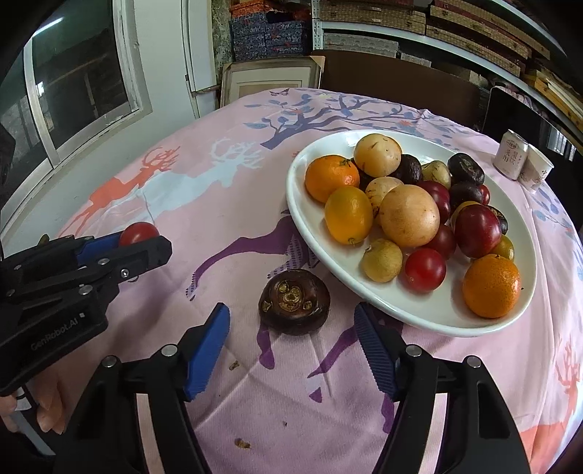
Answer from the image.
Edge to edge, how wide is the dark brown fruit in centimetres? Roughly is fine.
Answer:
Edge to edge, the dark brown fruit spans 4 centimeters.
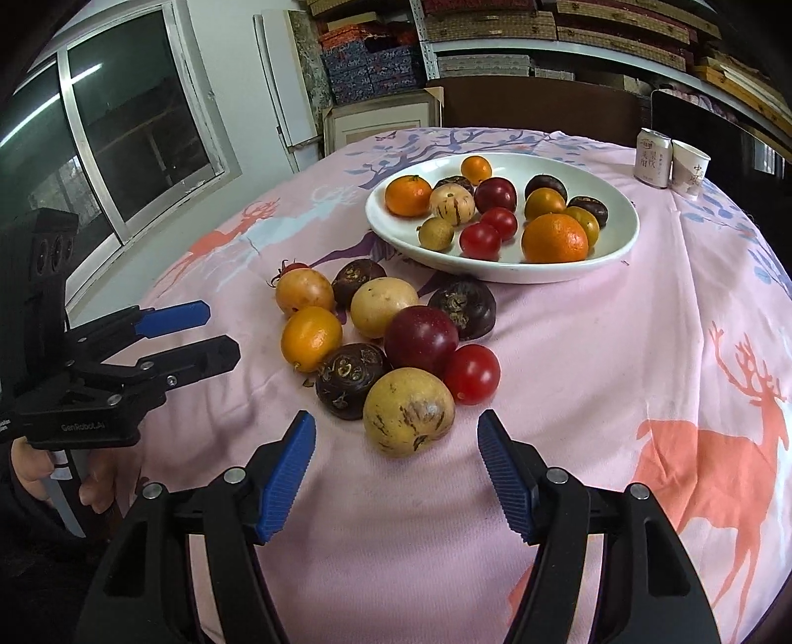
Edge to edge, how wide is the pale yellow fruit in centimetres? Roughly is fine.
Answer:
Edge to edge, the pale yellow fruit spans 4 centimeters.
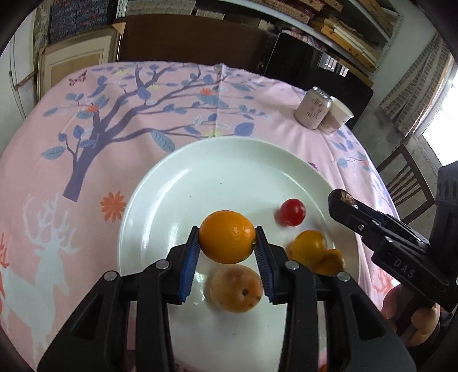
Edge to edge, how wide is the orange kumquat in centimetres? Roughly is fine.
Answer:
Edge to edge, the orange kumquat spans 4 centimeters.
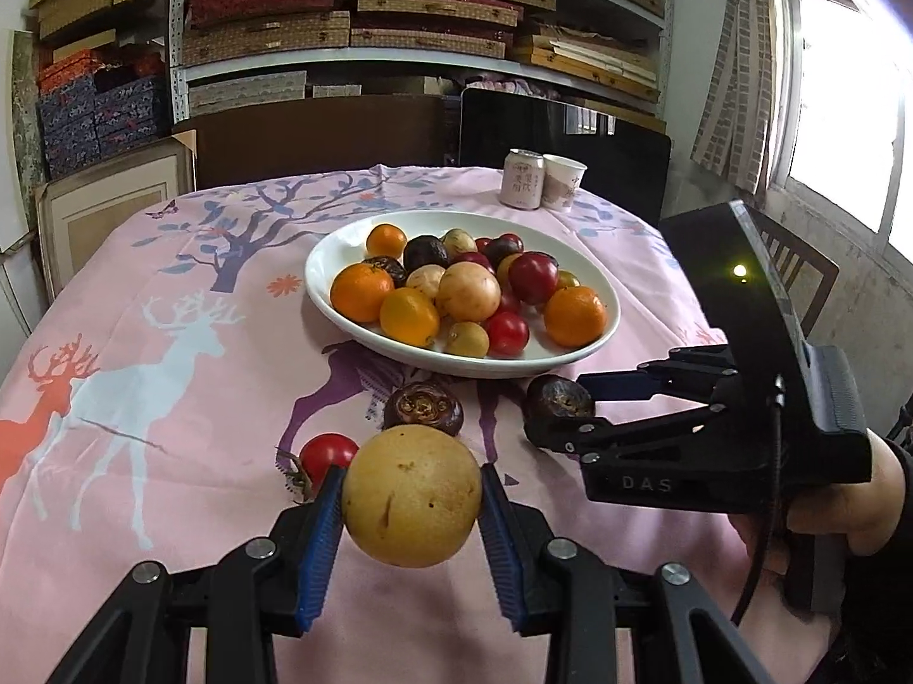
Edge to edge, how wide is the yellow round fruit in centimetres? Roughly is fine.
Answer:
Edge to edge, the yellow round fruit spans 4 centimeters.
